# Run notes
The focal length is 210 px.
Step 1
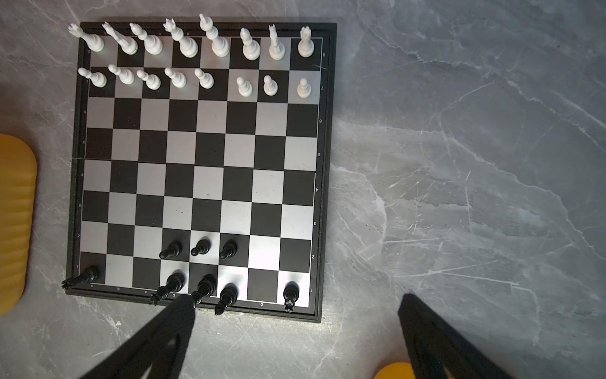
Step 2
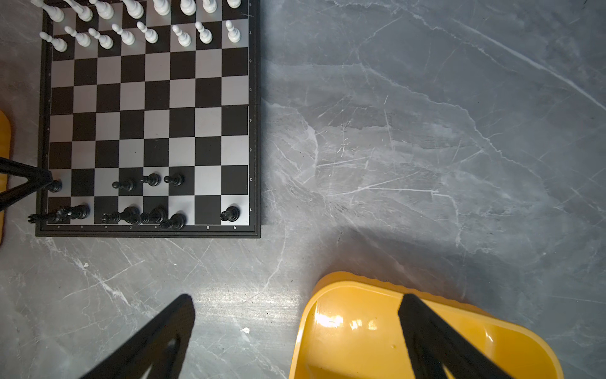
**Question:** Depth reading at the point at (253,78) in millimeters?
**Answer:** about 274 millimetres

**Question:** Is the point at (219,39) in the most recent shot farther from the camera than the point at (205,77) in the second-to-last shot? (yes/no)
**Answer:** yes

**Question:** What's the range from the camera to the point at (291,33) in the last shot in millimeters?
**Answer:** about 293 millimetres

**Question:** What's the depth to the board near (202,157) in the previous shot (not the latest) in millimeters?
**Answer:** about 251 millimetres

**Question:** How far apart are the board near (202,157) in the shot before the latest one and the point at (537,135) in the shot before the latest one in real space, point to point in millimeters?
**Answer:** about 386 millimetres

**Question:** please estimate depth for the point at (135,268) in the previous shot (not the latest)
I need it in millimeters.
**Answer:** about 257 millimetres

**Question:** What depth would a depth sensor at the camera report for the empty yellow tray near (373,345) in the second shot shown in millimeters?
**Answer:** about 265 millimetres

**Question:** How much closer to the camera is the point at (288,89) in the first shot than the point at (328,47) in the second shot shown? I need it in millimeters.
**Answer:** 44 millimetres

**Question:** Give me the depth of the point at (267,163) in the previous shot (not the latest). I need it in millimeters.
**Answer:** about 245 millimetres

